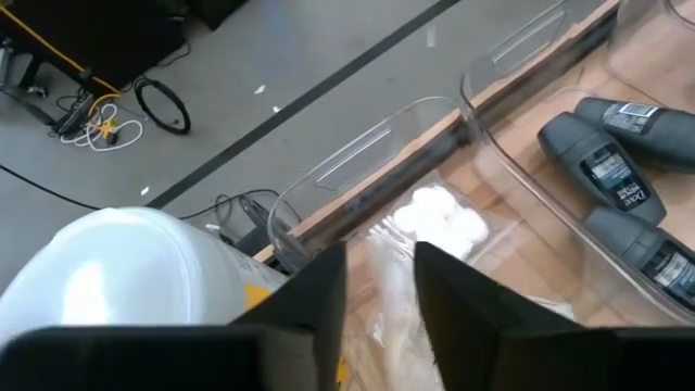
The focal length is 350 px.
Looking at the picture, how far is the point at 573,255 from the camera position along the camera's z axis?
0.287 meters

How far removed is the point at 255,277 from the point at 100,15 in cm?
213.9

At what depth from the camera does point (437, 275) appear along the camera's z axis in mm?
83

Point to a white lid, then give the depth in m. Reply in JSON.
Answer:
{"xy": [119, 273], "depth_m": 0.134}

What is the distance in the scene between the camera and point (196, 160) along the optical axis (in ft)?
5.355

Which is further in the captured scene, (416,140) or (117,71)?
(117,71)

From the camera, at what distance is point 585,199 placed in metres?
0.299

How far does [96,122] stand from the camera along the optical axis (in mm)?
1942

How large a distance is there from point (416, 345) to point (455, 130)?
19.7 centimetres

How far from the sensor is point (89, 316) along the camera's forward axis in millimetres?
129

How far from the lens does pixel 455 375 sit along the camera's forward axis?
0.076 metres

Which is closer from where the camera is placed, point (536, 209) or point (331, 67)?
point (536, 209)

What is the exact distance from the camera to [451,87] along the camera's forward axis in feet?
4.658

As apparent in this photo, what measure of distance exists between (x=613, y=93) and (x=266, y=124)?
144.2 cm

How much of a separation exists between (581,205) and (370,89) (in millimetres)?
1324

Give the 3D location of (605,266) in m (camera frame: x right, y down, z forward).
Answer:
(0.199, 0.053, 0.271)

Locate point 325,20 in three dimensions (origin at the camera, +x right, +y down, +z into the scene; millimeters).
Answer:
(-130, -920, 1801)

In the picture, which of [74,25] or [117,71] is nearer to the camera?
[74,25]
